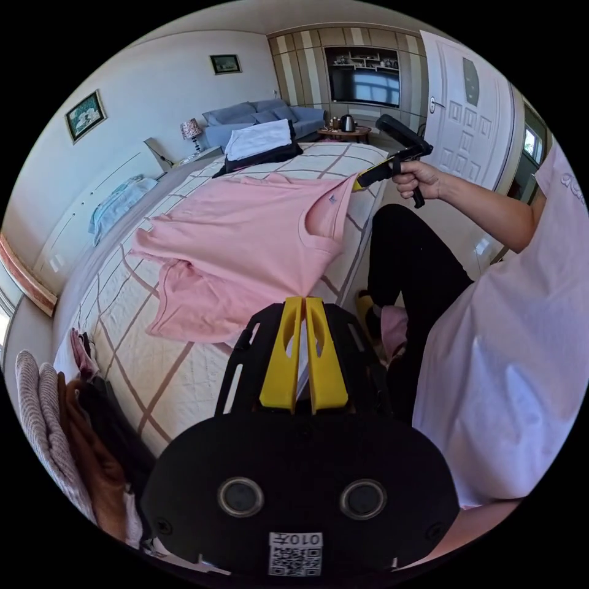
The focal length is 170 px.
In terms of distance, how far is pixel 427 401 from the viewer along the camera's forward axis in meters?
0.215

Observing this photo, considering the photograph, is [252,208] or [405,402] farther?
[252,208]

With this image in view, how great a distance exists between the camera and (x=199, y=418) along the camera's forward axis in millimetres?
217

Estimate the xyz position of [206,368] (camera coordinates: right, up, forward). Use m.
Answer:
(-0.153, -0.114, 0.255)

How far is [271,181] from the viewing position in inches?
20.43

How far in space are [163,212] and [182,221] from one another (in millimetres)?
312

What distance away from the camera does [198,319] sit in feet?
0.970

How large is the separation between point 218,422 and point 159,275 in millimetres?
463

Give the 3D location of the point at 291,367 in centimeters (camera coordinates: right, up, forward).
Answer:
(-0.3, -3.0, 7.5)

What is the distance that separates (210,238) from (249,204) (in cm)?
16.5

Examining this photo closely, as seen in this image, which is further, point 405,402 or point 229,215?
point 229,215

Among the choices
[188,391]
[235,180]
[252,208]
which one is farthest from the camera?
[235,180]

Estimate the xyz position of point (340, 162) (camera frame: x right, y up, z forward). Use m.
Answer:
(0.177, 0.557, 0.547)

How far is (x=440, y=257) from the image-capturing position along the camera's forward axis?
362 millimetres

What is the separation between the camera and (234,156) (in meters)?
0.633

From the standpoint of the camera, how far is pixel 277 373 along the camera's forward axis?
0.236ft

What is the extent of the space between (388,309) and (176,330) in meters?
0.673

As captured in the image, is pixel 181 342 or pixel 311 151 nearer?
pixel 181 342

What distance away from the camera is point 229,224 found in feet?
1.395

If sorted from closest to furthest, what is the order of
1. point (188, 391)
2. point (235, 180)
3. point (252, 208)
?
1. point (188, 391)
2. point (252, 208)
3. point (235, 180)

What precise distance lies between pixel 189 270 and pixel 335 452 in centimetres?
42.0

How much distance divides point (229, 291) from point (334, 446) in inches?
12.22

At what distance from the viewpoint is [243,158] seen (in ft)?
2.102
